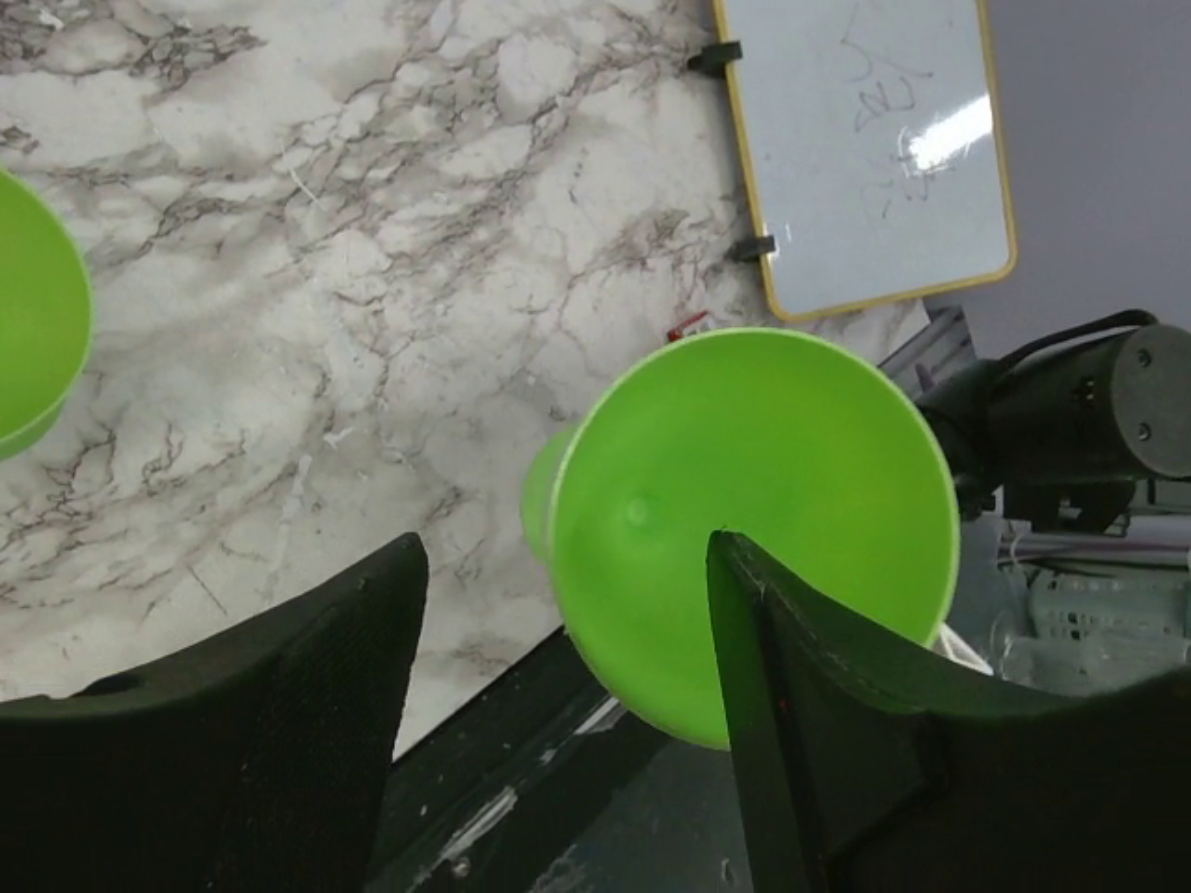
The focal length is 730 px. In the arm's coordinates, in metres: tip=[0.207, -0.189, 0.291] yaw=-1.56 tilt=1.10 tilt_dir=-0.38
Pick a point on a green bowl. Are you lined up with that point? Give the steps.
Green bowl: pixel (43, 274)
Spot straight below the gripper: (256, 532)
Error right in the picture ~ -0.090 m
Error up in the picture ~ 0.077 m
Picture right, in the arm's axes = (cos(yaw), sin(yaw)) = (cos(-1.56), sin(-1.56)) = (0.011, -1.000)
Picture up, in the arm's axes = (-sin(yaw), cos(yaw)) = (1.000, 0.011)
Move = error right * picture right + error up * picture up = -0.090 * (0.011, -1.000) + 0.077 * (1.000, 0.011) = (0.076, 0.091) m
Target = tip + move = (0.207, -0.189) + (0.076, 0.091) = (0.283, -0.098) m
Length of the move = sqrt(0.076**2 + 0.091**2) = 0.119 m
Lined up (within 0.02 m)? 0.119 >= 0.02, so no
